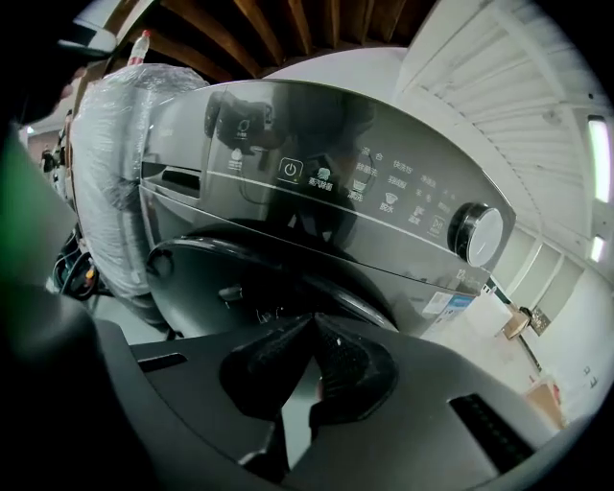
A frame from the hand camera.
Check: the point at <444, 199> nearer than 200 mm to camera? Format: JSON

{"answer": true}

